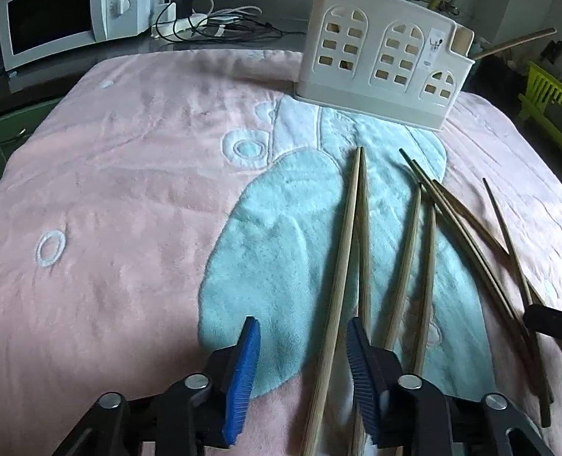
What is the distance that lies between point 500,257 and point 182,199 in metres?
0.25

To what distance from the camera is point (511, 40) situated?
0.653 ft

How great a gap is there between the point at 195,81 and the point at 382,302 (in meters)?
0.32

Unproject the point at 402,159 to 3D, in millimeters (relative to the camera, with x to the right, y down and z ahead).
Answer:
(114, -67, 260)

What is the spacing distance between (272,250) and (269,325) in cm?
4.7

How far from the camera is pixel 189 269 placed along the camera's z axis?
158 mm

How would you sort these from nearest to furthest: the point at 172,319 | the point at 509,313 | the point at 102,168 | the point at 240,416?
the point at 240,416 < the point at 172,319 < the point at 509,313 < the point at 102,168

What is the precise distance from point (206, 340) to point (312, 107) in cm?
26.3

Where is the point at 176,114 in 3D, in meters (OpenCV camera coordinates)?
(-0.102, -0.111, 0.262)

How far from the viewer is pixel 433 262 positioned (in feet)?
0.59

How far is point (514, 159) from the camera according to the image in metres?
0.34

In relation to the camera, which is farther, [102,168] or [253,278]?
[102,168]

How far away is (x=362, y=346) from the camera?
91mm

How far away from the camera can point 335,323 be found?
0.15 meters

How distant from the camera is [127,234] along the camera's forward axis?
167mm

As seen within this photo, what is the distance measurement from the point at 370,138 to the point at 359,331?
223 mm

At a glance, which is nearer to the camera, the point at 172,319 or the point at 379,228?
the point at 172,319

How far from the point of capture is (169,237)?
170 millimetres

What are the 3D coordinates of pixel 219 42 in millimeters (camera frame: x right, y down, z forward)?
(-130, -373, 502)

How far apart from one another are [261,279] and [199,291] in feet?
0.11

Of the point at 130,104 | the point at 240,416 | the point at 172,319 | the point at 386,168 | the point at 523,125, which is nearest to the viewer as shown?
the point at 240,416

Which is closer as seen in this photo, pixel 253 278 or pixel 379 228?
pixel 253 278

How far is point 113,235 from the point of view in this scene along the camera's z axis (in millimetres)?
165
